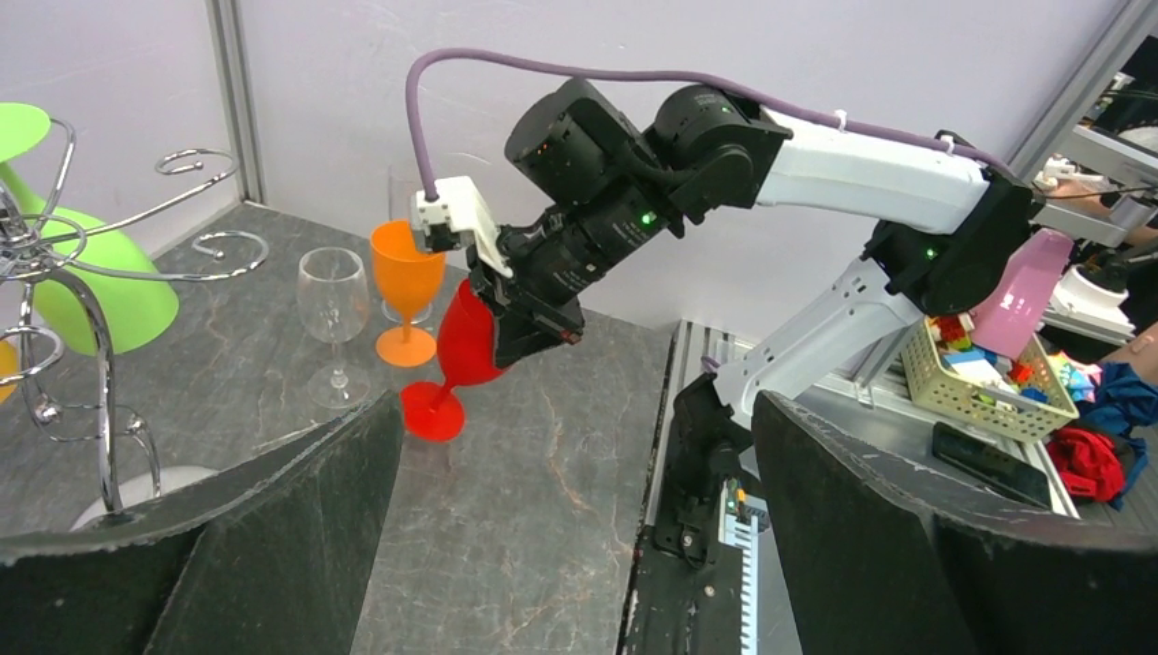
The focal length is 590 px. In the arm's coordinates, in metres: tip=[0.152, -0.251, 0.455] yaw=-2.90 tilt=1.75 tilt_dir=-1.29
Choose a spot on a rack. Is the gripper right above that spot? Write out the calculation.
Rack: at (34, 265)
Going straight down, the gripper lands: below the image
Gap right in the image ≈ -0.281 m
Gap up in the image ≈ 0.164 m
Image right, in the arm's axes = (cos(yaw), sin(yaw)) = (cos(-2.90), sin(-2.90)) = (-0.971, -0.239)
Image up, in the arm's axes = (-sin(yaw), cos(yaw)) = (0.239, -0.971)
Move = gap right · image right + gap up · image up = -0.281 · (-0.971, -0.239) + 0.164 · (0.239, -0.971) = (0.312, -0.092) m
Target = tip + move = (0.152, -0.251) + (0.312, -0.092) = (0.464, -0.343) m
Length of the move = √(0.312² + (-0.092)²) = 0.325 m
Lined up (within 0.02 m)? 0.325 ≥ 0.02, so no
